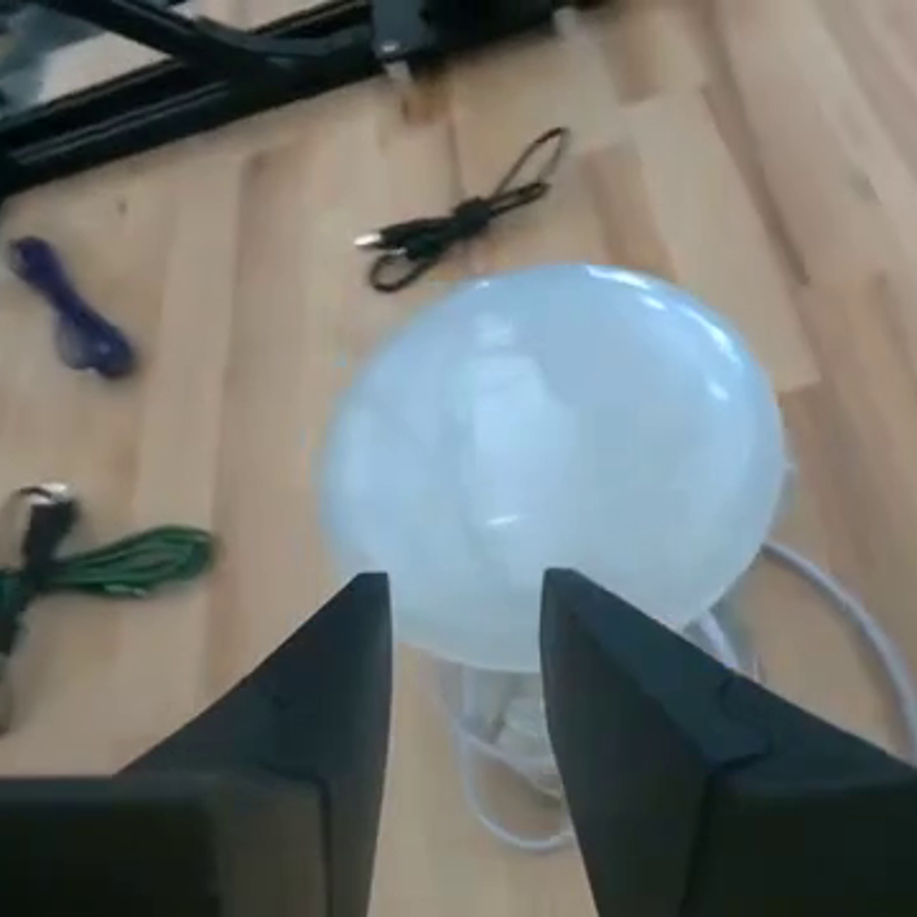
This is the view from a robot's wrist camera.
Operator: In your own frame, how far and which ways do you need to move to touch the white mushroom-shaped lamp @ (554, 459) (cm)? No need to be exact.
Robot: Shift 2 centimetres to the right, 0 centimetres up and 5 centimetres forward.
